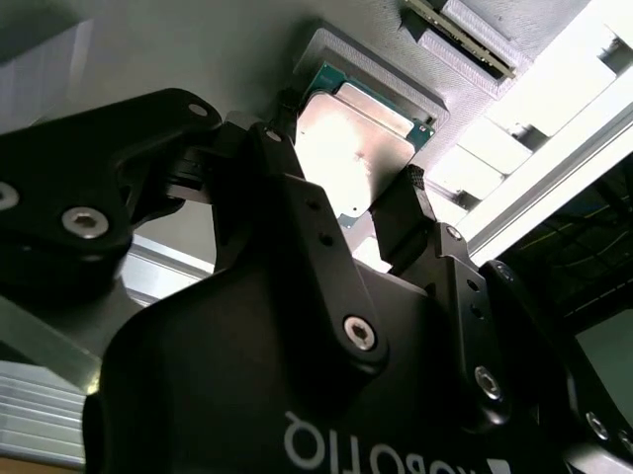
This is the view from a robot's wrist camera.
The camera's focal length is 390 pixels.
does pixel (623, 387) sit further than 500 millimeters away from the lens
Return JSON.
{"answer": true}
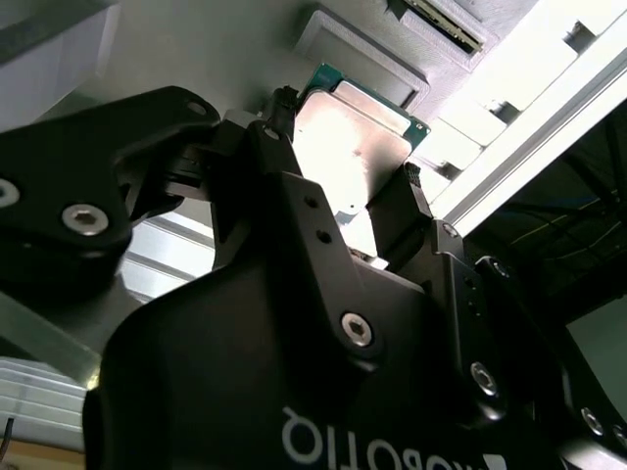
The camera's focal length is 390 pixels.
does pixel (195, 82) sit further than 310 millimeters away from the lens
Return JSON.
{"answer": false}
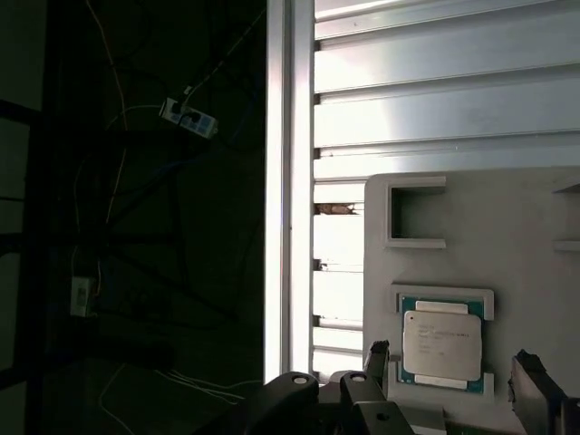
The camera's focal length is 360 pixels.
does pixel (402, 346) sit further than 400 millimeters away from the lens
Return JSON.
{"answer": false}
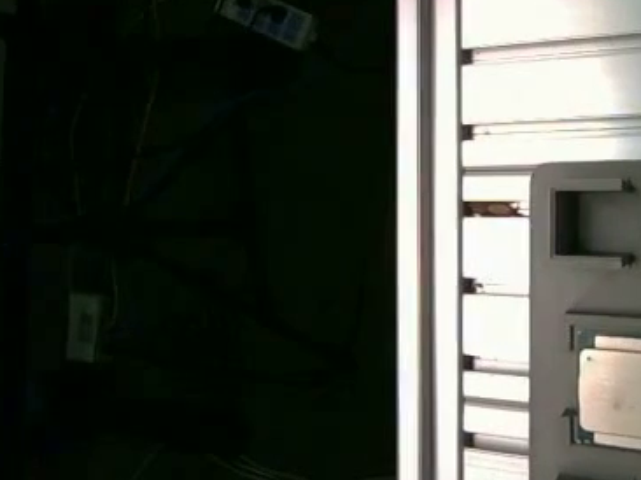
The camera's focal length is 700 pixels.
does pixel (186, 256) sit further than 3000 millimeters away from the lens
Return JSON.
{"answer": false}
